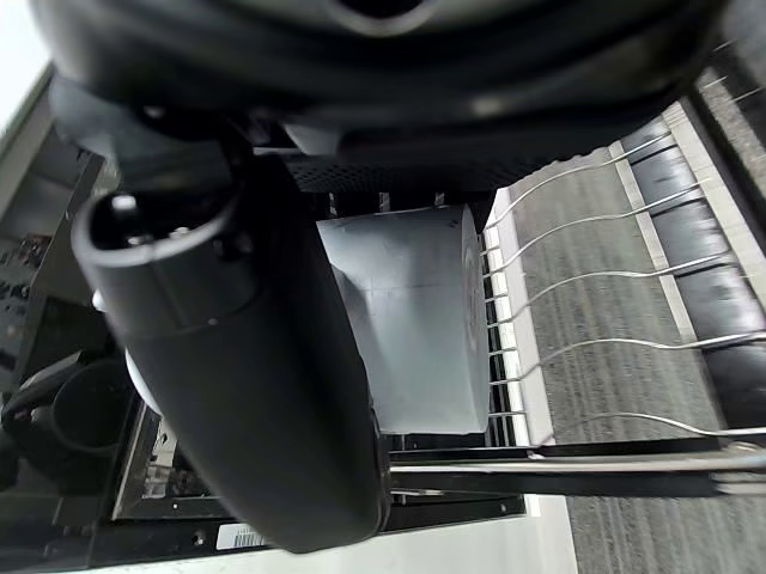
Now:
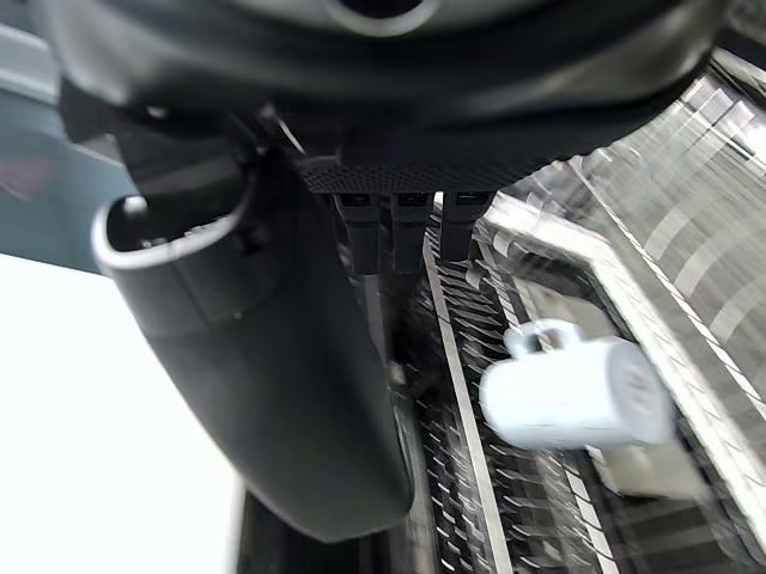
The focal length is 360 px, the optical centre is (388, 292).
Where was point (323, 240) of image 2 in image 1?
on the gripper
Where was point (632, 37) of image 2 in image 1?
on the gripper
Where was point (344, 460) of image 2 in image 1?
on the gripper
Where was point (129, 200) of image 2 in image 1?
on the gripper
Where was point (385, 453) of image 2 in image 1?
on the gripper
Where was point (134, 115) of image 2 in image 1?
on the gripper
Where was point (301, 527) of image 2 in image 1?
on the gripper
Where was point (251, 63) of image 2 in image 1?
on the gripper
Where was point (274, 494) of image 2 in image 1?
on the gripper
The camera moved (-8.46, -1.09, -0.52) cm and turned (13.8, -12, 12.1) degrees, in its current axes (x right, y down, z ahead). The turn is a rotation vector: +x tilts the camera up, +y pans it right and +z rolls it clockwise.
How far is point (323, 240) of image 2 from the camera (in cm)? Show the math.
Same point in image 1: it moves with the camera, so can't triangulate
Estimated depth: about 6.0 cm
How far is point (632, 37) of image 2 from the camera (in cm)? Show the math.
Same point in image 1: it moves with the camera, so can't triangulate
Estimated depth: about 4.1 cm
